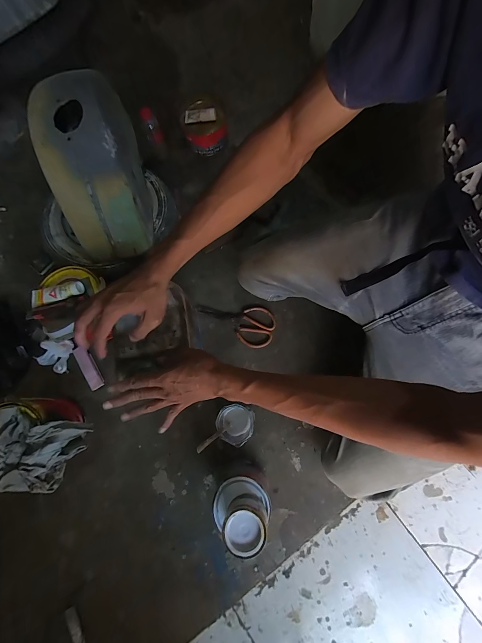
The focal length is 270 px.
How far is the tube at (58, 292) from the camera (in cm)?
58.2
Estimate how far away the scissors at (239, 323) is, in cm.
72.2
